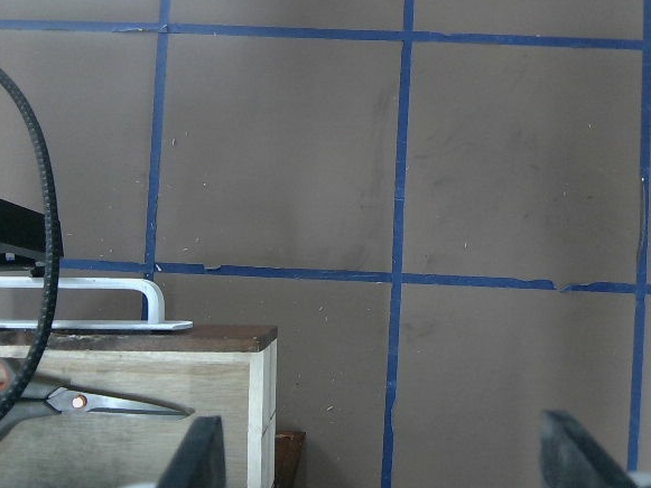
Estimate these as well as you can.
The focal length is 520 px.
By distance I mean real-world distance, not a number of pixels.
> distance the spot at pixel (364, 475) and the spot at pixel (149, 429)
Tell me briefly.
Straight line: 8.8 in.
> Pick the farther one: the spot at pixel (25, 191) or the spot at pixel (149, 429). Tell me briefly.
the spot at pixel (25, 191)
> Distance of the spot at pixel (610, 50) from the lens? Tell me briefly.
19.7 in.
> camera to the spot at pixel (427, 209) distance pls
Tell me briefly.
Roughly 20.0 in from the viewpoint.
